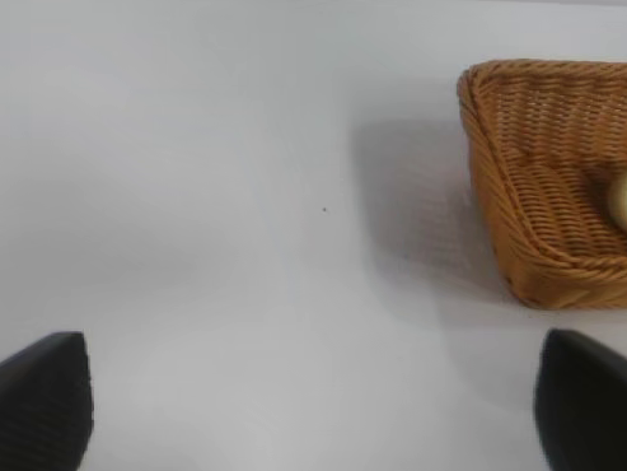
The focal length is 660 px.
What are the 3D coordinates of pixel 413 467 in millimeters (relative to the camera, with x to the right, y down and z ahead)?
(56, 128, 363)

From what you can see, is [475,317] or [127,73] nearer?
[475,317]

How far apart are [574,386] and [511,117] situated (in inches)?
16.75

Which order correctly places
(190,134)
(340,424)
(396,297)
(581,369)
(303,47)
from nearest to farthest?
(581,369), (340,424), (396,297), (190,134), (303,47)

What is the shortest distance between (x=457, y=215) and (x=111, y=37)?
0.349 meters

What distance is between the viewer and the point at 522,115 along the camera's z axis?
0.503 metres

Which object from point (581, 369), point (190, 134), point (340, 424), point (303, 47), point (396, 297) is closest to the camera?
point (581, 369)

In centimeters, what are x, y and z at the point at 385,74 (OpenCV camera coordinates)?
(6.5, -14.5, 59.2)

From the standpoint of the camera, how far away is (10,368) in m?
0.101

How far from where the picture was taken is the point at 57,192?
47.6cm

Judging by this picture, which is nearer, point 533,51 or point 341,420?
point 341,420

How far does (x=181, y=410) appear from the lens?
0.375 m

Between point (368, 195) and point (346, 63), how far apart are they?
0.163 m

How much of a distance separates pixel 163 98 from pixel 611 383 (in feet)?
1.641

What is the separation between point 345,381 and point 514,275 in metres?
0.122

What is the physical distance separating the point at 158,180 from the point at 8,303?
0.136m

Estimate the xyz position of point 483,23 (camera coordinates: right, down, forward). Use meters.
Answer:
(0.170, -0.211, 0.656)

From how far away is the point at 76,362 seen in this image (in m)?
0.117

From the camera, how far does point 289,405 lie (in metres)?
0.383

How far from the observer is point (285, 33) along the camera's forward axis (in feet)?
2.033

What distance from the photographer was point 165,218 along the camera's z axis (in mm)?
469

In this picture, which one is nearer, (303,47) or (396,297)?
(396,297)

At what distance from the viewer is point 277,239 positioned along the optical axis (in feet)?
1.521
